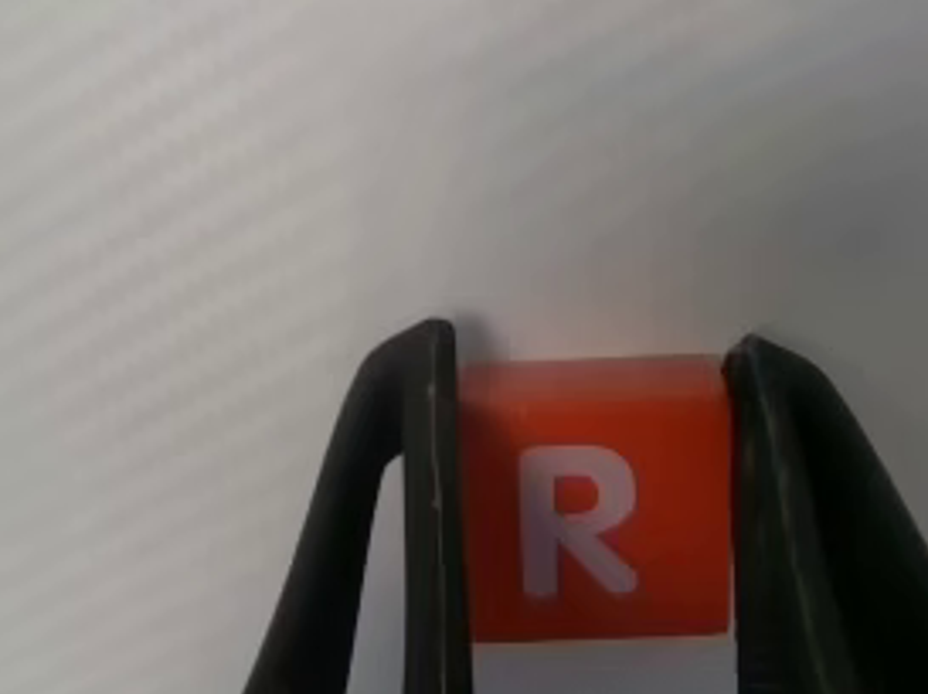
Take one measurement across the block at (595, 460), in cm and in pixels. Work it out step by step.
True span ≈ 3.1 cm
Edges: (592, 363), (601, 639)
Span in the image = sqrt((601 - 592)^2 + (639 - 363)^2) = 276 px
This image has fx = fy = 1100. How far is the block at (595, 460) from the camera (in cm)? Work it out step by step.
Distance from the camera = focal length * true span / span in the image = 1100 * 3.1 / 276 = 12.4 cm
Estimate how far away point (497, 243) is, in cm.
12.5
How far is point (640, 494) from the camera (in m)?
0.12
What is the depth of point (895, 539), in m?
0.10
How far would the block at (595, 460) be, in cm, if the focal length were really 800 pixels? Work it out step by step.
Distance from the camera = focal length * true span / span in the image = 800 * 3.1 / 276 = 9.0 cm
